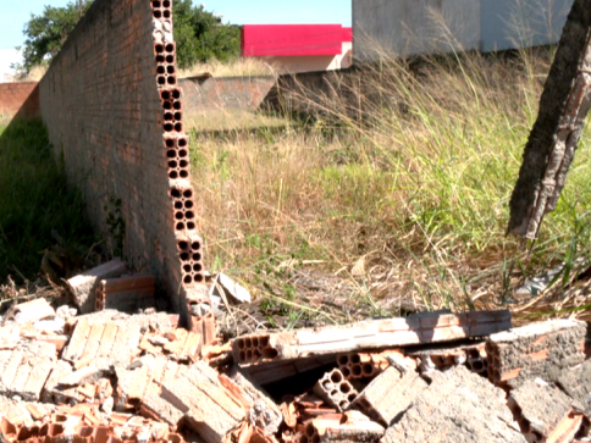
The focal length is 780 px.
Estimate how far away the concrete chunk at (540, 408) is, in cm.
350.4
